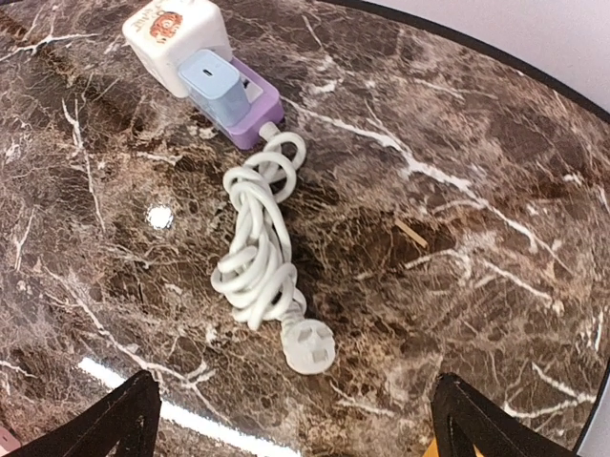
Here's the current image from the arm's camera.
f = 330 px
Checking: how far is the surface at [89, 173] from my camera right now?
a: 4.9in
b: 10.2in
b: 10.2in

What's the distance to the surface at [345, 84] from the camera position?
a: 10.3in
b: 15.2in
a: 10.3in

what is the distance from camera to the surface at [523, 59] minus the distance to the surface at [500, 337]
a: 2.4in
b: 1.1in
c: 0.7in
d: 1.6in
d: 1.6in

Give me the range from the camera to the surface at [557, 196].
a: 9.6in
b: 15.4in
a: 9.6in

What's the z-distance of the surface at [552, 141] from the camera?
a: 9.8in
b: 2.8in
c: 5.2in
d: 1.5in
a: 9.8in

Is the surface at [209, 21] less than 3in away from where the picture was taken?
a: Yes
b: No
b: No

Give the 3D distance separating the surface at [523, 59] and the surface at [89, 173].
a: 18.3in
b: 33.7in
a: 18.3in

Estimate how far the surface at [345, 84] lies from the surface at [209, 21] in the physical scene.
a: 5.0in
b: 3.2in
a: 5.0in

